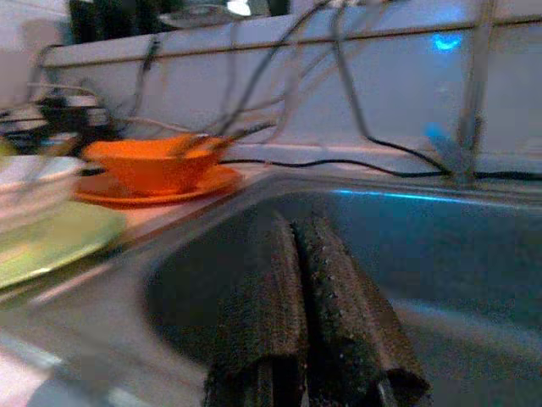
Guess how far pixel (134, 270) is from the lens. Report lengths in inches. Roughly is fine. Just the number. -> 10
Checking: how far is pixel (215, 44) from my camera right now in inches? Roughly is fine. Just the number. -> 22
How far is pixel (395, 332) to pixel (24, 334) in inches? Roughly is fine. Just the number. -> 8
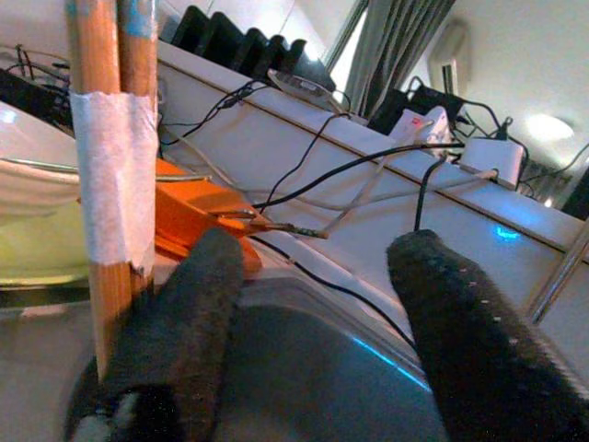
Guess how far pixel (310, 148) is from the lens. Report lengths in inches. Roughly is fine. Just the number. -> 23
Checking: how far is pixel (368, 180) from my camera right now in inches? Roughly is fine. Just the number. -> 21
How far is pixel (150, 33) to pixel (50, 52) in inches? Roughly is fine. Just the number. -> 32
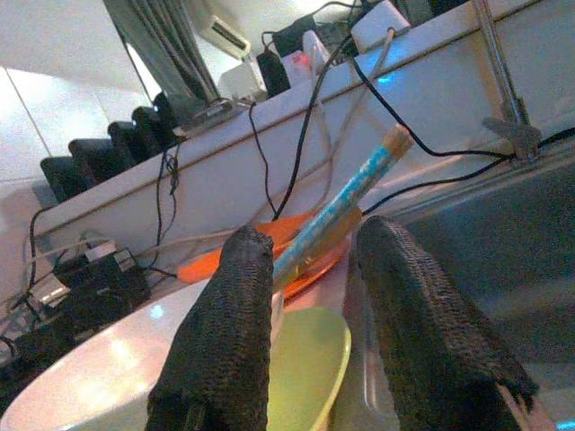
Guess how far pixel (323, 214) is from the lens. Report lengths in inches. Roughly is fine. Just the number. -> 5
Checking: how far is pixel (371, 98) from my camera right now in inches? Roughly is fine. Just the number. -> 21
How far is pixel (111, 136) to pixel (32, 240) in inches? Roughly is fine. Just the number. -> 10
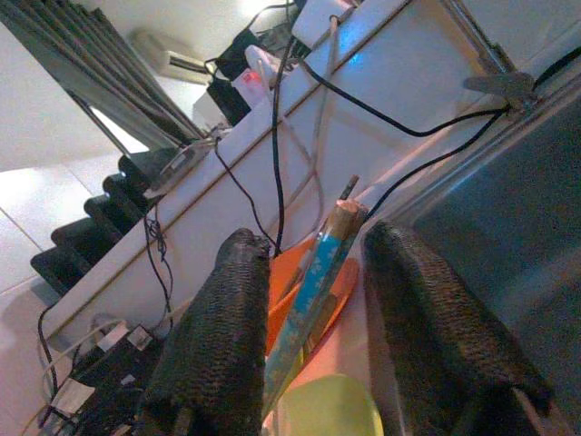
Guess how far pixel (24, 321) is from the lens. Report lengths in inches. Roughly is fine. Just the number. -> 28
Checking: how far is pixel (296, 20) from my camera right now in inches? Roughly is fine. Just the number. -> 18
How far is pixel (469, 154) to pixel (24, 321) in inches? Roughly is fine. Just the number. -> 33
